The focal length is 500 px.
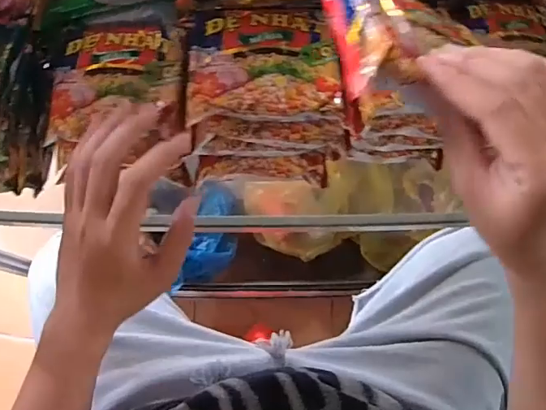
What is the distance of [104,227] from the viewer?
0.324 metres

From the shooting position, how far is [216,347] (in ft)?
1.782

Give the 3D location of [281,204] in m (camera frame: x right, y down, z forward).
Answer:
(0.017, -0.001, 0.939)

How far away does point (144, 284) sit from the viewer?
35.4 cm

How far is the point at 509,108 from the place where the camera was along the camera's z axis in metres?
0.226

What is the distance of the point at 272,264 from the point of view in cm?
136.3

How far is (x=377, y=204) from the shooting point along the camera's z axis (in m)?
0.990

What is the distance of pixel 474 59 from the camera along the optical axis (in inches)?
9.82

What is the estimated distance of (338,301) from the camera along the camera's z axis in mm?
1128

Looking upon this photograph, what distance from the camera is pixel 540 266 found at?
0.271 m

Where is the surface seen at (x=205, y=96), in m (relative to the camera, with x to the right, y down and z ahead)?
(-0.052, -0.083, 0.377)
